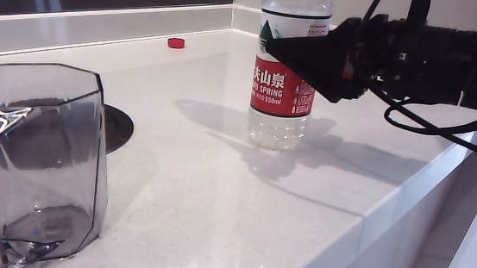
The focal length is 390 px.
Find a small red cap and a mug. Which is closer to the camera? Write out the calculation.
Small red cap: pixel (177, 43), depth ~ 74.5 cm
Mug: pixel (27, 163), depth ~ 19.0 cm
Compare the depths: 19.0 < 74.5
Answer: mug
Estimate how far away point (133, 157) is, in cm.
36.2
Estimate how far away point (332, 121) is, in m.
0.478
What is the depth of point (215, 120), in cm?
45.4
